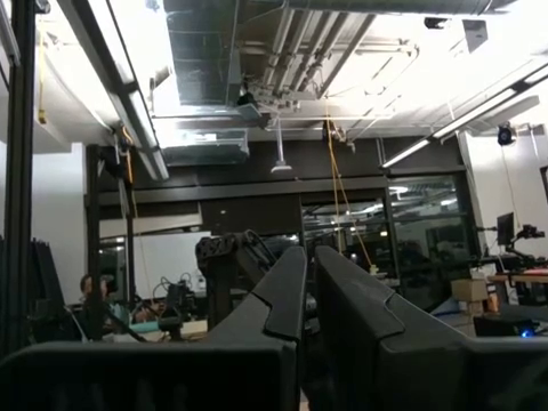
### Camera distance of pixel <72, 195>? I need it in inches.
149

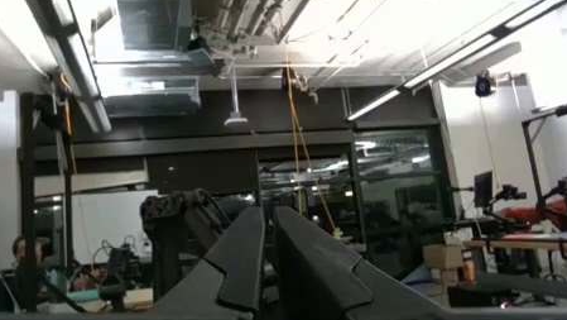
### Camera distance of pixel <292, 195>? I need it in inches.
205

